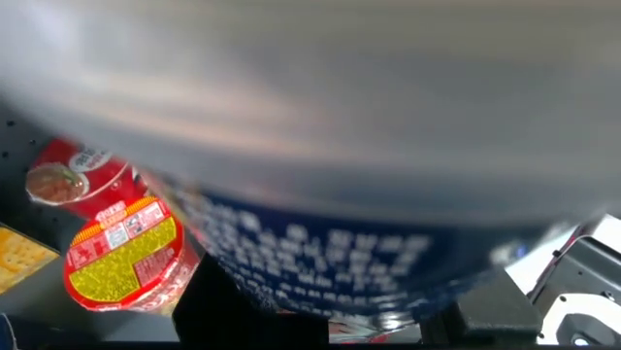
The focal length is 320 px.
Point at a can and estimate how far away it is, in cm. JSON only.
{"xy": [132, 259], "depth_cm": 24.5}
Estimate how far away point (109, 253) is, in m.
0.248
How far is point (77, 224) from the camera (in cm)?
37.8
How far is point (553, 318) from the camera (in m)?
0.377
